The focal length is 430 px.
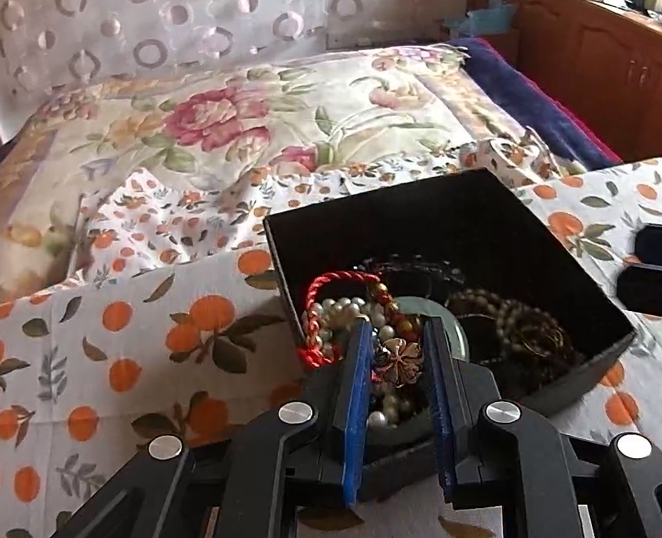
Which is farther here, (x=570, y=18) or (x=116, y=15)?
(x=116, y=15)

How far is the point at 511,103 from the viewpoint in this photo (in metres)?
0.976

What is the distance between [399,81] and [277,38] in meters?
1.021

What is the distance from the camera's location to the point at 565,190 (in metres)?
0.291

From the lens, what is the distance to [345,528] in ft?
0.512

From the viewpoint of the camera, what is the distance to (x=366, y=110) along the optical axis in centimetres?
94.0

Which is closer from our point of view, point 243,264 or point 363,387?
point 363,387

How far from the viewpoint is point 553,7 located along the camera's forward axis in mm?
1288

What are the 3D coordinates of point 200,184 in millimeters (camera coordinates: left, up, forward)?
(254, 156, 786)

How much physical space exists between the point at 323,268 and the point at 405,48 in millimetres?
1219

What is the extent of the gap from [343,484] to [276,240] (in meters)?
0.147

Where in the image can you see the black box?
(560, 266)

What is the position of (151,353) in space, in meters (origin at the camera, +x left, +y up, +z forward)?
(0.100, -0.048, 0.219)

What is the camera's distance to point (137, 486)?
0.064 metres

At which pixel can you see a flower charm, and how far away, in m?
(402, 358), 0.177 m

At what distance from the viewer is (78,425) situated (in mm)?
188

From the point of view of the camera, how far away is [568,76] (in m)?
1.352

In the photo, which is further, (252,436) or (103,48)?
(103,48)

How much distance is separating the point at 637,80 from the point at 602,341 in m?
1.415
